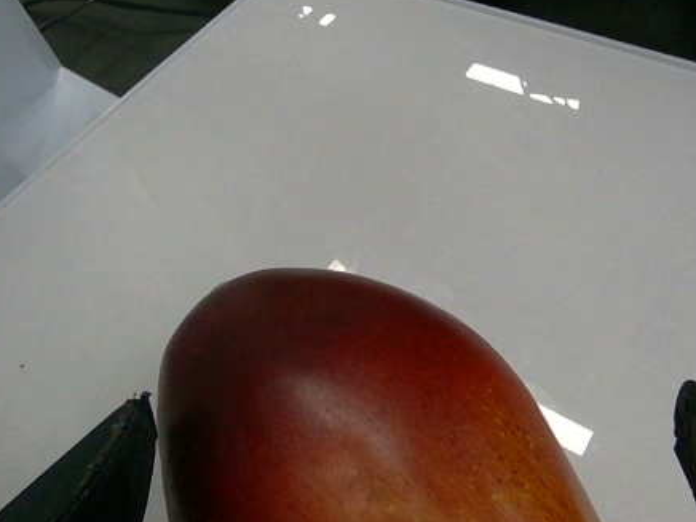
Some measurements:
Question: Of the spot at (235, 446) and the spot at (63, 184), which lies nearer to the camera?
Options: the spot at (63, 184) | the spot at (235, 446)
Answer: the spot at (235, 446)

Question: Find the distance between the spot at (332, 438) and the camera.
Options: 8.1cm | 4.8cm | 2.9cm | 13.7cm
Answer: 8.1cm

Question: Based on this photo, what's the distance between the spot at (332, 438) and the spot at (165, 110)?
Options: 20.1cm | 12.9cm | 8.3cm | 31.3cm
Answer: 20.1cm

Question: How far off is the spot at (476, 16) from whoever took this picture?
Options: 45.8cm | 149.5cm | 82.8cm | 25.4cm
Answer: 25.4cm

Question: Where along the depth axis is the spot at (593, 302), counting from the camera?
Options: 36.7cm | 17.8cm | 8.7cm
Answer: 17.8cm

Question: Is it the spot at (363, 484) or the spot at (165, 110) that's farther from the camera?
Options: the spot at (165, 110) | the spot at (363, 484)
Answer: the spot at (165, 110)

